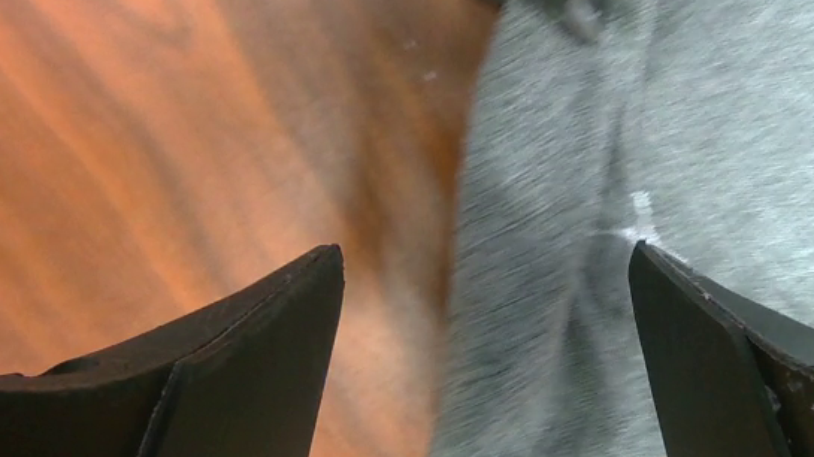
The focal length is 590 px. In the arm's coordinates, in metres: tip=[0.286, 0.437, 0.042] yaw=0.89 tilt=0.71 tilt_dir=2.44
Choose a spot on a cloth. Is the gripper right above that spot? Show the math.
Cloth: at (755, 124)
Where the gripper would land: (484, 237)
Error right in the picture ≈ 0.077 m
Error up in the picture ≈ 0.032 m
Picture right, in the arm's axes = (cos(yaw), sin(yaw)) = (cos(0.89), sin(0.89)) = (0.629, 0.777)
Picture up, in the arm's axes = (-sin(yaw), cos(yaw)) = (-0.777, 0.629)
Move = error right × picture right + error up × picture up = 0.077 × (0.629, 0.777) + 0.032 × (-0.777, 0.629) = (0.024, 0.080) m
Goal = tip + move = (0.286, 0.437) + (0.024, 0.080) = (0.310, 0.517) m
Length of the move = √(0.024² + 0.080²) = 0.084 m
Lined up (within 0.02 m)? 0.084 ≥ 0.02, so no
